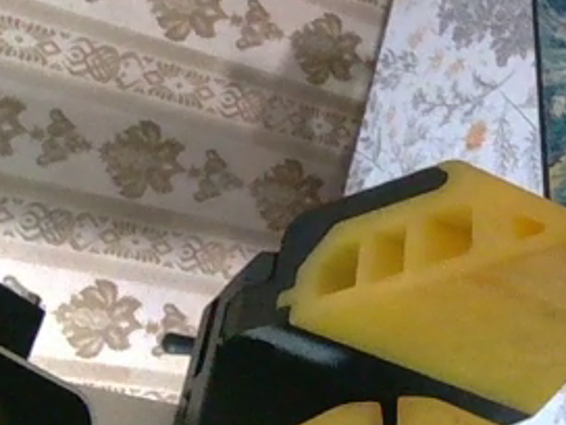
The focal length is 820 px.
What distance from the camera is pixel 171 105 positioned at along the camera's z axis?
2.371 ft

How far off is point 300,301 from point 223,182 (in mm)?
603

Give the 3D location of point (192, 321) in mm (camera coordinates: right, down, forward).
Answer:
(-79, 96, 757)

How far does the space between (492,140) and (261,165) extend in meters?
0.292

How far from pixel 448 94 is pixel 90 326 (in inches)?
14.49

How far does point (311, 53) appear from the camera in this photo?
0.758 metres

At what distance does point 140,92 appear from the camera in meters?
0.713

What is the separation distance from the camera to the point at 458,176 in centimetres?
13.9

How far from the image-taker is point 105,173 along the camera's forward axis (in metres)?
0.714

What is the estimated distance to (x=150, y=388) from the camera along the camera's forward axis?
752 millimetres

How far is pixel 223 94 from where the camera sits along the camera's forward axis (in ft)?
2.417

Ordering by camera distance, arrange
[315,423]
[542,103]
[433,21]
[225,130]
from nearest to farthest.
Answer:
[315,423] → [542,103] → [433,21] → [225,130]

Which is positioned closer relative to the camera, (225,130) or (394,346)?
(394,346)

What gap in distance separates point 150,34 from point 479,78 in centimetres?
30.7

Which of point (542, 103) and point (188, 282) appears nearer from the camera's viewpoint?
point (542, 103)

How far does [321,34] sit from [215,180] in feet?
0.553

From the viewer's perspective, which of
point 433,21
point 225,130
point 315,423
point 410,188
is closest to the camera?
point 315,423

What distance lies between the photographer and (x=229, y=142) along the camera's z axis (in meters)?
0.744

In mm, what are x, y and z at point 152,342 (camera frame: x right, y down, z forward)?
(-112, 113, 747)

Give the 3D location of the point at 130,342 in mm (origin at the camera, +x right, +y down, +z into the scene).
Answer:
(-131, 111, 741)

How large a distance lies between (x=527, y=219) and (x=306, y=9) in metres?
0.656

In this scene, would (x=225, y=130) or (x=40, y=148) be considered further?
(x=225, y=130)

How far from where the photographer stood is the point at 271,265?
0.165 meters
